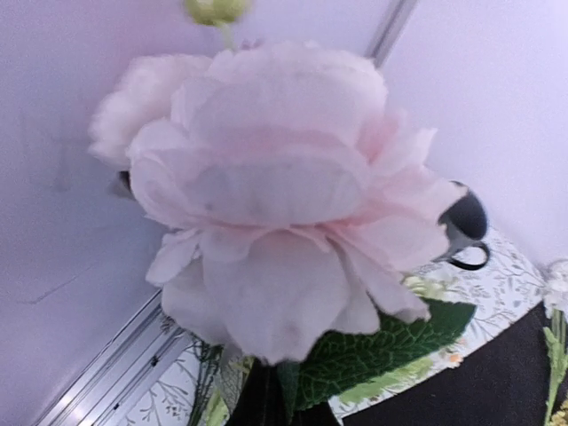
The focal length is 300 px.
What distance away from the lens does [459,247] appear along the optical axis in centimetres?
33.9

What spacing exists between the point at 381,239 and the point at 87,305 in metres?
0.24

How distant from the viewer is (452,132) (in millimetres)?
446

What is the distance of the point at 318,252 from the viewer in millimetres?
60

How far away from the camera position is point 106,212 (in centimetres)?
16.8

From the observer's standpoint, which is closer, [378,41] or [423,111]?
[378,41]

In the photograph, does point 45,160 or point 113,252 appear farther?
point 113,252

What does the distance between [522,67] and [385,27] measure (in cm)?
21.8

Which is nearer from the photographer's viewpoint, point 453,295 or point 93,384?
point 93,384

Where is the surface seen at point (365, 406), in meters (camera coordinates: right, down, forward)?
(0.091, 0.214, 0.272)

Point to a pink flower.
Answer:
(266,195)

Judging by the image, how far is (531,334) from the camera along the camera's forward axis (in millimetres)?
370

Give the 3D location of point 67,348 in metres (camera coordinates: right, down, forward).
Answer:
(-0.191, 0.124, 0.203)

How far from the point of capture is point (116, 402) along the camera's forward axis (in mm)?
226

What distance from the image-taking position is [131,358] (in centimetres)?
26.3

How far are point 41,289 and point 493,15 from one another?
1.865 feet

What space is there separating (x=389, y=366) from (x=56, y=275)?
0.19 m

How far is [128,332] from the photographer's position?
285 millimetres
